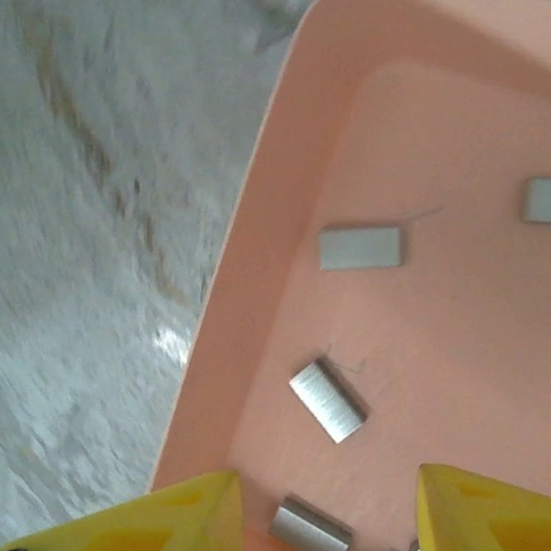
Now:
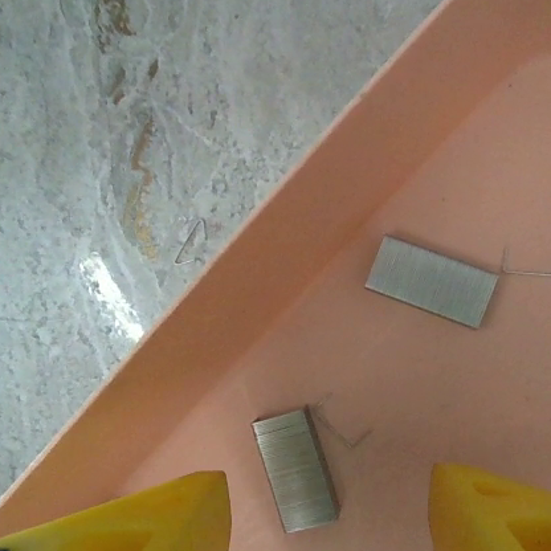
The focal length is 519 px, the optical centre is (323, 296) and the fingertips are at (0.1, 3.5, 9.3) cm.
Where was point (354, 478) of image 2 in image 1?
[367, 391]
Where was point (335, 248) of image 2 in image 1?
[293, 251]
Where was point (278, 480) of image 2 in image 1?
[318, 411]
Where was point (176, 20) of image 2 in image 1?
[138, 147]
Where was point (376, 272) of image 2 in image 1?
[324, 257]
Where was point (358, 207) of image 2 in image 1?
[294, 220]
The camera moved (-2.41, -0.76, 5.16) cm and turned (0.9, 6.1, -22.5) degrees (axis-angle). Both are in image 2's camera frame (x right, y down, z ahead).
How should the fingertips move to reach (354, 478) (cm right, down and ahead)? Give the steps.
Match in image 1: (367, 391)
Lens distortion: small
Corrected for the turn = (367, 391) rotated by (-0.9, -6.1, 22.5) degrees = (272, 398)
Parallax in x = 272 - 354 = -82 px
Pixels from centre = 272 - 323 = -51 px
Depth = (focal length · move right - pixels from centre · move ahead) / parallax = (519 · (-2.41) - (-51) · 5.16) / (-82) = (-1250.79 - (-263.16)) / (-82) = -987.63 / (-82) = 12.0 cm
Right of the camera = (x - centre x) · depth / focal length = (354 - 323) · 12.0 / 519 = 0.7 cm
Down from the camera = (y - centre y) · depth / focal length = (478 - 296) · 12.0 / 519 = 4.2 cm
Offset = (right, down, depth) - fingertips = (0.7, 4.2, 12.0) - (0.1, 3.5, 9.3) = (0.6, 0.7, 2.7) cm
Is that point where the fingertips would close? no
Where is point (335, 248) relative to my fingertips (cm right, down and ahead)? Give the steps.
Match in image 1: (293, 251)
Lens distortion: small
Corrected for the turn = (293, 251) rotated by (-0.9, -6.1, 22.5) degrees = (257, 240)
Parallax in x = 257 - 335 = -78 px
Pixels from centre = 257 - 323 = -66 px
Depth = (focal length · move right - pixels from centre · move ahead) / parallax = (519 · (-2.41) - (-66) · 5.16) / (-78) = (-1250.79 - (-340.56)) / (-78) = -910.23 / (-78) = 11.7 cm
Right of the camera = (x - centre x) · depth / focal length = (335 - 323) · 11.7 / 519 = 0.3 cm
Down from the camera = (y - centre y) · depth / focal length = (248 - 296) · 11.7 / 519 = -1.1 cm
Offset = (right, down, depth) - fingertips = (0.3, -1.1, 11.7) - (0.1, 3.5, 9.3) = (0.2, -4.6, 2.4) cm
Is that point where the fingertips would close? no
